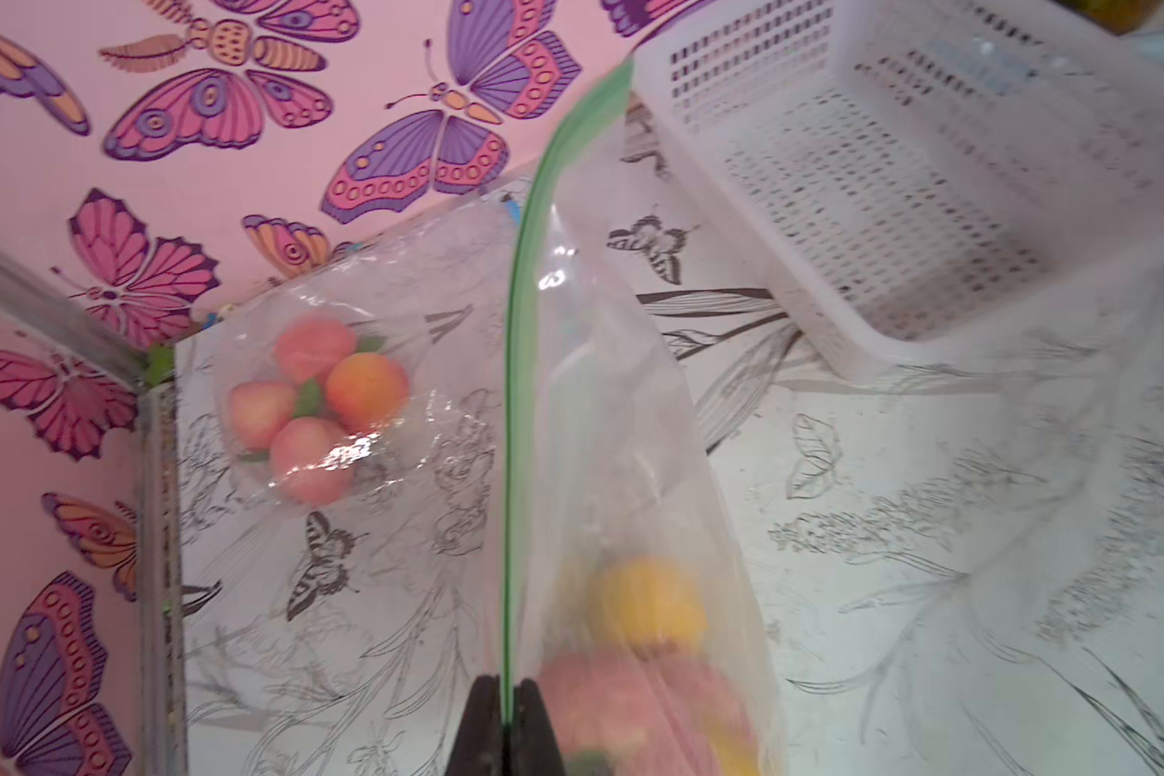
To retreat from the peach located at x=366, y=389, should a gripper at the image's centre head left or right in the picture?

right

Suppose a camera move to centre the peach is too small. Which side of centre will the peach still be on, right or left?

left

